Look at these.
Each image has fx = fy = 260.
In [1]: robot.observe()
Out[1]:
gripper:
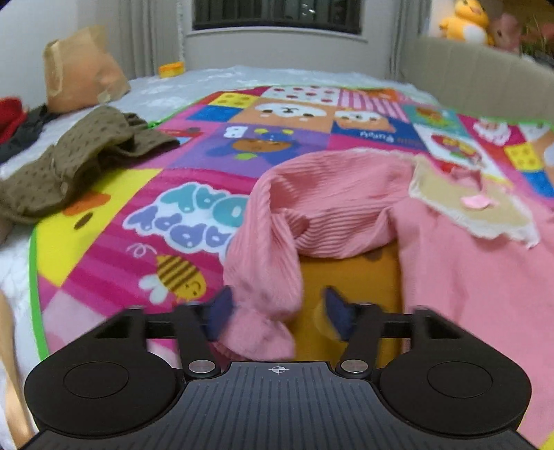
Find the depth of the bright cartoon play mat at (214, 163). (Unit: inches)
11.7 inches.
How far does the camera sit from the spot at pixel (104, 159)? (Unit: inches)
11.1 inches.
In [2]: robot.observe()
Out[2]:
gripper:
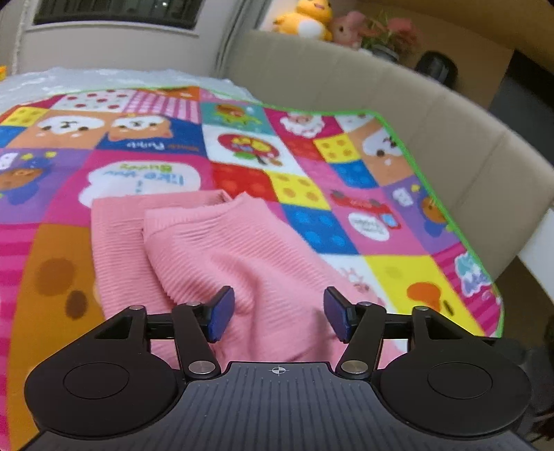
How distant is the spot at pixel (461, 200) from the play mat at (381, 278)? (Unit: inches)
13.0 inches.
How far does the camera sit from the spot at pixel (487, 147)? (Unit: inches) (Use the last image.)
15.8 inches.
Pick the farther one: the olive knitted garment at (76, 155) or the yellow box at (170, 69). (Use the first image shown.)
The yellow box.
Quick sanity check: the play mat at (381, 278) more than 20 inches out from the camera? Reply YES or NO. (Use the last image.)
NO.
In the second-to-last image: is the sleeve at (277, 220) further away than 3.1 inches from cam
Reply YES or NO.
YES.
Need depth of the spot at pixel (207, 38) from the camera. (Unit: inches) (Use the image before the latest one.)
61.0 inches.
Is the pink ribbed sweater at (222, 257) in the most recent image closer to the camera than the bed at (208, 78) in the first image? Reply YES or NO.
YES.
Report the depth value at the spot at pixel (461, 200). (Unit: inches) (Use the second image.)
18.2 inches.
